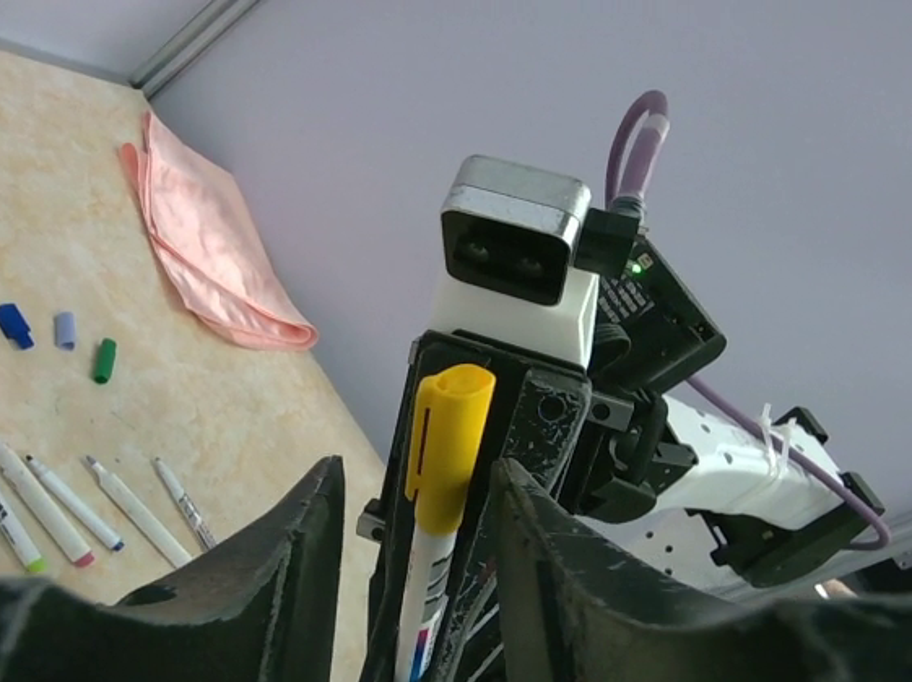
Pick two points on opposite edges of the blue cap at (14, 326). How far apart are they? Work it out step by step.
Real size ≈ 3.5 cm
Edges: (1, 306), (28, 348)
Apparent size = √((28 − 1)² + (348 − 306)²) = 50 px
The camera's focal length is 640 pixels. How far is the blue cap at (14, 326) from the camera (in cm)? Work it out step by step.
Distance from the camera = focal length × real size ÷ apparent size = 640 × 3.5 ÷ 50 = 44.8 cm
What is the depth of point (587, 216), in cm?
19.2
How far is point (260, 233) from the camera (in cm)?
89.7
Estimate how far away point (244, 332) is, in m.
0.716
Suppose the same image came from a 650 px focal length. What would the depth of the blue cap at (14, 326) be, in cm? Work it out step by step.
Distance from the camera = focal length × real size ÷ apparent size = 650 × 3.5 ÷ 50 = 45.5 cm
